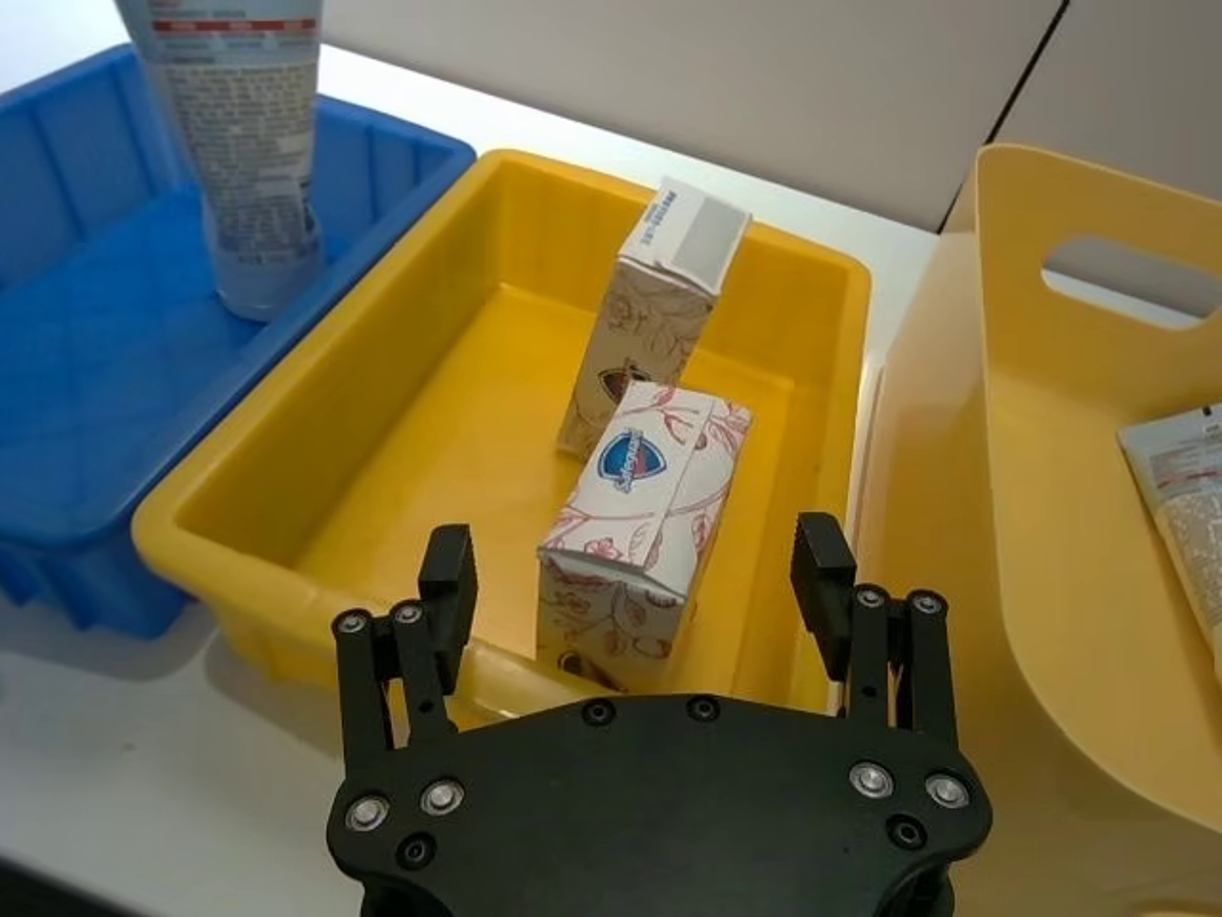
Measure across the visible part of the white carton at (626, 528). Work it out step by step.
True span ≈ 3.3 cm
Edges: (564, 506), (705, 557)
Span in pixels = sqrt((705 - 564)^2 + (557 - 506)^2) = 150 px
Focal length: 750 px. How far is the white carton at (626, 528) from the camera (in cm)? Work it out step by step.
Depth = focal length * true span / span in pixels = 750 * 3.3 / 150 = 16.5 cm
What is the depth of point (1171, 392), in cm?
38.6
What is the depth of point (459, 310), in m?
0.337
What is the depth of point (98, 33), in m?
0.474
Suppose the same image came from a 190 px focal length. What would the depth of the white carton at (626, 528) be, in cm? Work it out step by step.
Depth = focal length * true span / span in pixels = 190 * 3.3 / 150 = 4.2 cm
